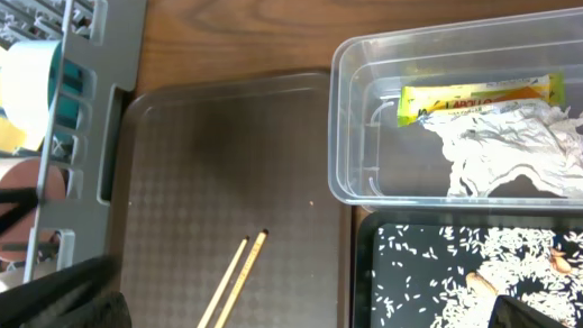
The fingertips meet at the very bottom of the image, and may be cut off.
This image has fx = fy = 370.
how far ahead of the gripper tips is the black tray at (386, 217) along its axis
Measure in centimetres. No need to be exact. 24 centimetres
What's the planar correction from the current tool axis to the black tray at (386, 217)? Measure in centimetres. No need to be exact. 8 centimetres right, 10 centimetres down
